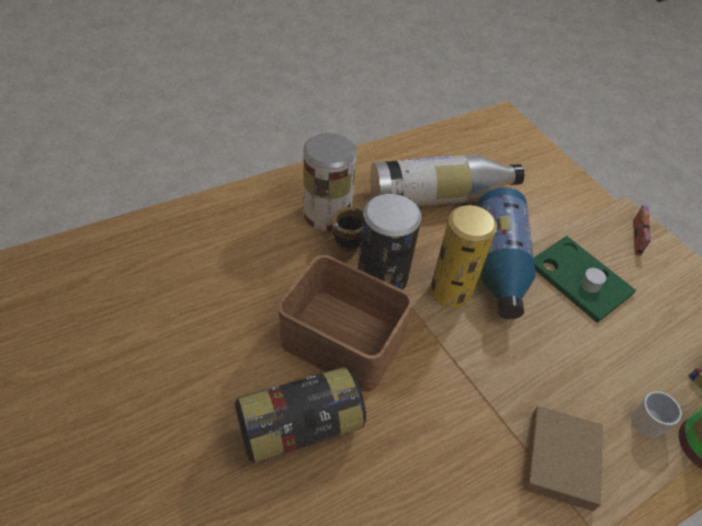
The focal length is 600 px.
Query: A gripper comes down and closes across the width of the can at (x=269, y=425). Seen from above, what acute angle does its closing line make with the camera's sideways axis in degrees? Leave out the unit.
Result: 66
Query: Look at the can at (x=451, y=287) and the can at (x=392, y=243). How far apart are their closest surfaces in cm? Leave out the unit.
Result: 3
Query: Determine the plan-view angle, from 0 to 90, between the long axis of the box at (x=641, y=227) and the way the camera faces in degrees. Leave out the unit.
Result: 11
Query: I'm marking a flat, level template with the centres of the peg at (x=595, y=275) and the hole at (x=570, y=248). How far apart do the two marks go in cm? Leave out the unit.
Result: 6
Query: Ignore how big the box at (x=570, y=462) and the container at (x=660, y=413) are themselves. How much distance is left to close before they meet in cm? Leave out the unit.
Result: 4
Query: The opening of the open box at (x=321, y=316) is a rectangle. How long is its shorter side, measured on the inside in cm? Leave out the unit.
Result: 9
